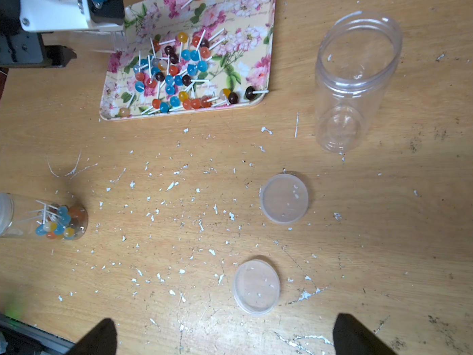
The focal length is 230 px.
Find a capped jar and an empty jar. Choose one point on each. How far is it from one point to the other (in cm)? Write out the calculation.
Capped jar: at (26, 216), depth ≈ 30.9 cm
Empty jar: at (352, 82), depth ≈ 15.8 cm
Offset across the image ≈ 37.0 cm
Depth offset = 30.9 - 15.8 = 15.1 cm
Distance = √(offset across the image² + depth offset²) = √(37.0² + 15.1²) = 40.0 cm
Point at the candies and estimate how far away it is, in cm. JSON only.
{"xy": [175, 70], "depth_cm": 36.0}
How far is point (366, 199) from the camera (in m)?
0.240
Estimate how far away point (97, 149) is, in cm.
40.6
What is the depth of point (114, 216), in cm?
36.4
